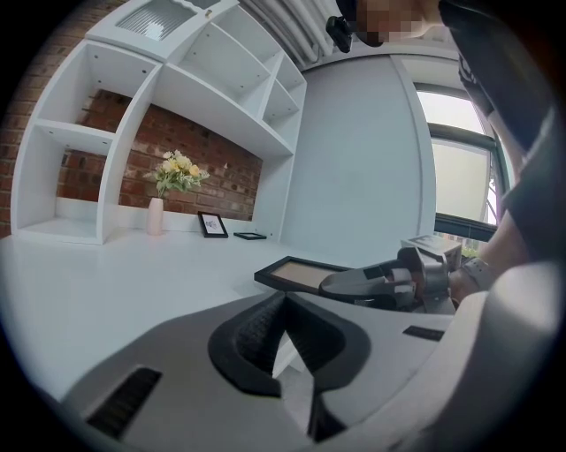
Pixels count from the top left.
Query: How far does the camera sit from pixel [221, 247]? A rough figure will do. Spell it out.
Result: forty-two centimetres
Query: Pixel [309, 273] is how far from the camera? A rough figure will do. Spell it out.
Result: twenty-one centimetres
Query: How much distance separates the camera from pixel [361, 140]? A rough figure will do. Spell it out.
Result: seventy-five centimetres
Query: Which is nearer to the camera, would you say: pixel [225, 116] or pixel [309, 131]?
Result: pixel [225, 116]
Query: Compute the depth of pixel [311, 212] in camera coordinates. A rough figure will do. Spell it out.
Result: ninety-four centimetres
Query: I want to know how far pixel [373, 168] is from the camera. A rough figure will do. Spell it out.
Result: seventy-one centimetres
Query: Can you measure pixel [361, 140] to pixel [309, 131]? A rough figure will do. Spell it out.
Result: forty-five centimetres
